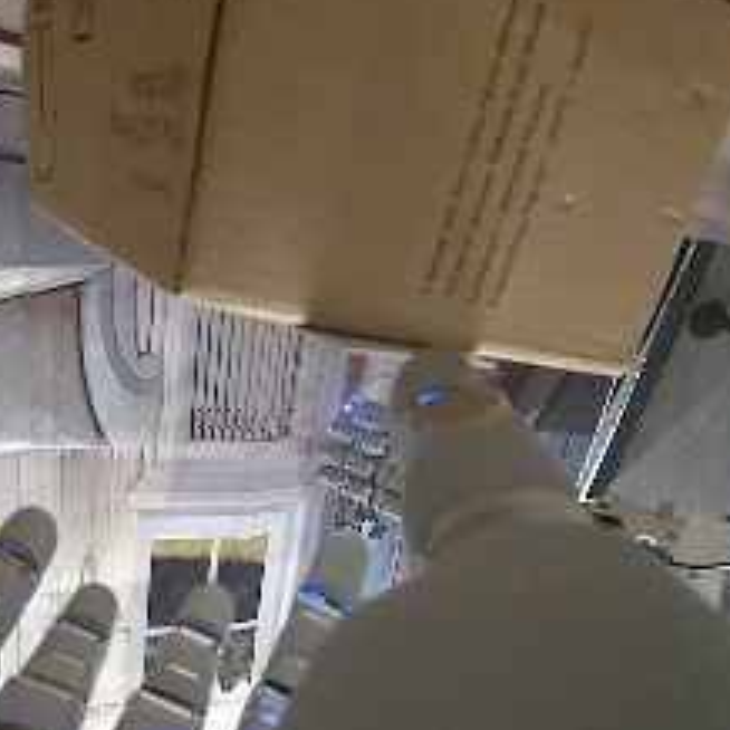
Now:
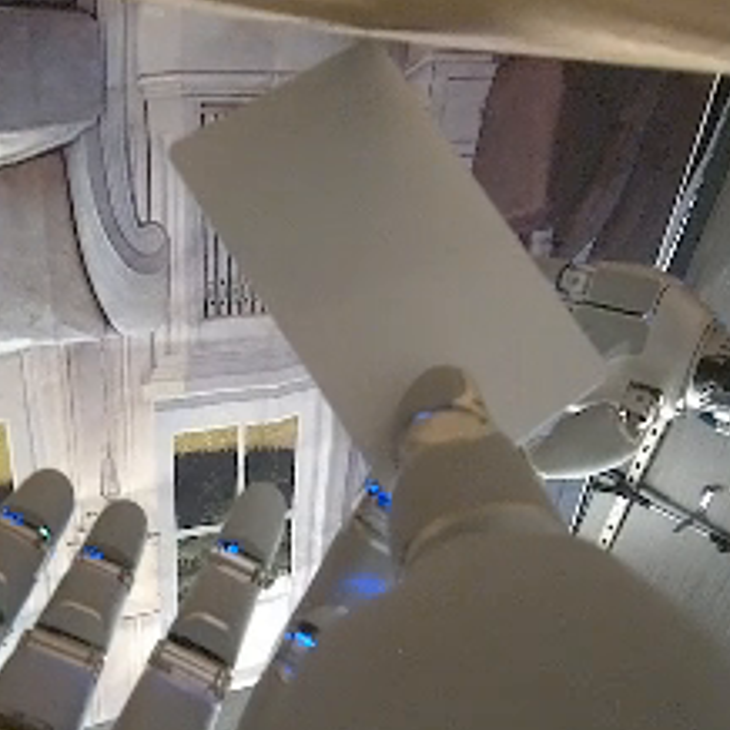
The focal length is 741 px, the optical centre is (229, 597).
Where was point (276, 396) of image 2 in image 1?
[250, 514]
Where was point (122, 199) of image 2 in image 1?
[125, 331]
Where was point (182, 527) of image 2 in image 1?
[152, 625]
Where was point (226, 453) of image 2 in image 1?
[199, 561]
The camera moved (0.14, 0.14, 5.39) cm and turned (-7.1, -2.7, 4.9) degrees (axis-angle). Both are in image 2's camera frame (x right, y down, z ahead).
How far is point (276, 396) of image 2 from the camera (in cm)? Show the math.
Match in image 1: (250, 514)
Lens distortion: small, but non-square pixels can throw off triangulation
Depth by eye: about 89.3 cm
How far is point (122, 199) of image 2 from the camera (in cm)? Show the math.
Match in image 1: (125, 331)
Lens distortion: small, but non-square pixels can throw off triangulation
Depth by eye: about 72.0 cm
